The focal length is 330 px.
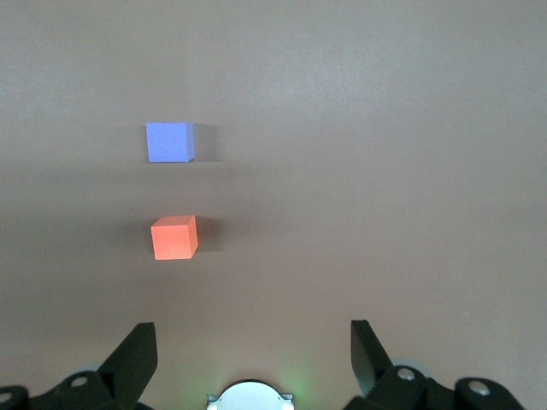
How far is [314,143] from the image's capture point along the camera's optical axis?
57.3 cm

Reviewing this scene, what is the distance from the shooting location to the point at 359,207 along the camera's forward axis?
0.607 metres

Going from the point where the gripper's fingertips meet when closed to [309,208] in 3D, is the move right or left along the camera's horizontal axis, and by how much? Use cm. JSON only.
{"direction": "right", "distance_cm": 7.3}

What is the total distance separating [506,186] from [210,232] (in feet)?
1.808

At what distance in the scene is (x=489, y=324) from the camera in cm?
68.3

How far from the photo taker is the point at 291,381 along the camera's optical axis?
710 mm

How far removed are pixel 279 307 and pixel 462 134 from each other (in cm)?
46.6

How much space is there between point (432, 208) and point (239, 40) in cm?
44.9

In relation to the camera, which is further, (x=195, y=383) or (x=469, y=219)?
(x=195, y=383)

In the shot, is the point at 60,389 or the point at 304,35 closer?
the point at 60,389

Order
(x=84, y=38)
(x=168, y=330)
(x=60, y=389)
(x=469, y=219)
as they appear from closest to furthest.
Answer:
(x=60, y=389) → (x=84, y=38) → (x=469, y=219) → (x=168, y=330)

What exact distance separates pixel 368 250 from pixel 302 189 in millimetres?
178

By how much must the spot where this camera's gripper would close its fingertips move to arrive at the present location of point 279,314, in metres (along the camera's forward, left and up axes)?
(0.501, -0.019, -0.158)

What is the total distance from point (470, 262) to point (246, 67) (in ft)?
1.825

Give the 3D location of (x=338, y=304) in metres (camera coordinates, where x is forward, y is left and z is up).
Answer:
(0.661, -0.125, -0.197)

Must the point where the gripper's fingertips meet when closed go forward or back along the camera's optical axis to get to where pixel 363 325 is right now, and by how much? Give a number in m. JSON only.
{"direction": "back", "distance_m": 0.027}

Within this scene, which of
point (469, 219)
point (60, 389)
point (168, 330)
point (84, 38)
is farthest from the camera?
point (168, 330)

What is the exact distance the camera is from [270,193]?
1.954ft

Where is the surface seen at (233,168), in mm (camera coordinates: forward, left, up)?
(581, 74, 66)

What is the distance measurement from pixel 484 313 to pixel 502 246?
0.150m

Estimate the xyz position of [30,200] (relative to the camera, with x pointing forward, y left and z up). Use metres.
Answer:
(0.585, 0.438, 0.011)

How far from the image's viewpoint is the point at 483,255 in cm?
64.0

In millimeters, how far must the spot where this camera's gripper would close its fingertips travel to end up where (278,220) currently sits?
447

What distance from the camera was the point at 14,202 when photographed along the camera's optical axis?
585mm

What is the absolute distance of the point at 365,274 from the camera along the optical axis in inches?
25.36

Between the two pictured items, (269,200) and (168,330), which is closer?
(269,200)

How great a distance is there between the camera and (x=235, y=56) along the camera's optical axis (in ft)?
1.743
